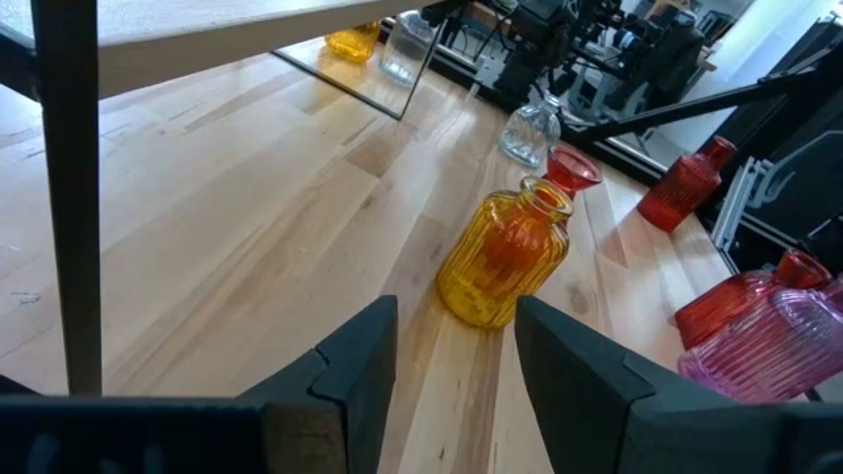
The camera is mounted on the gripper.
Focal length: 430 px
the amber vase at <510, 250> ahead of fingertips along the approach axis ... 13.6 centimetres
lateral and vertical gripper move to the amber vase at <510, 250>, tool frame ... Right by 3.9 centimetres, then down by 3.5 centimetres
